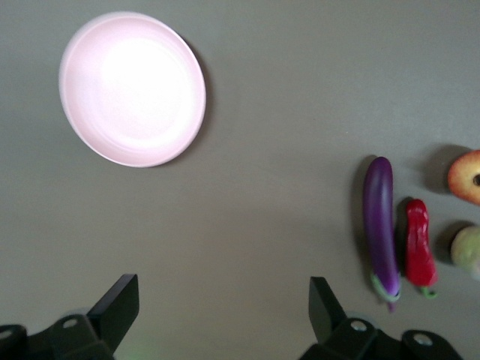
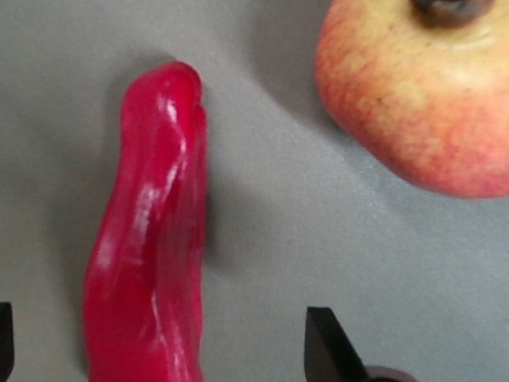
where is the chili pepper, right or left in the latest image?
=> left
